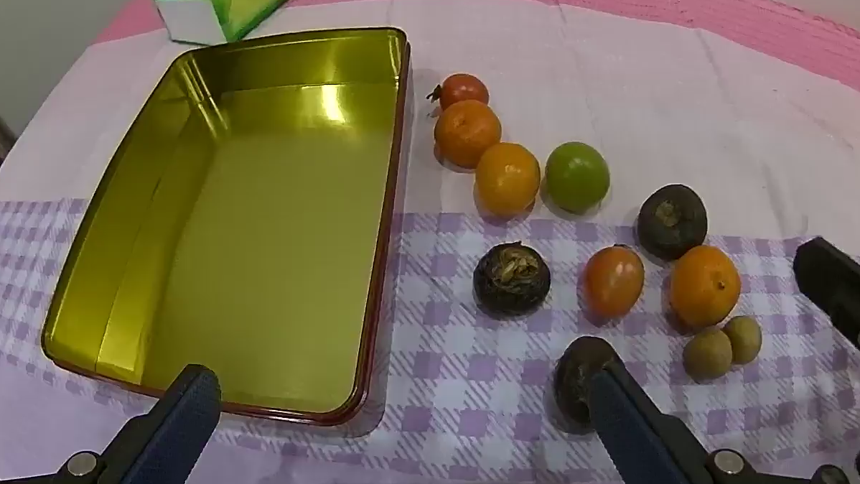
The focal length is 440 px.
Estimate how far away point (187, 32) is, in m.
0.361
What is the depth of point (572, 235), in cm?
22.7
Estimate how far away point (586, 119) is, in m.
0.271
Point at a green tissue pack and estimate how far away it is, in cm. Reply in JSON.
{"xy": [213, 3], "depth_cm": 31.7}
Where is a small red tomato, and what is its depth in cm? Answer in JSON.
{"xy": [461, 87], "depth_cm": 26.0}
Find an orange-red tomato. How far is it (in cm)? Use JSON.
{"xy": [612, 275], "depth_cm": 18.5}
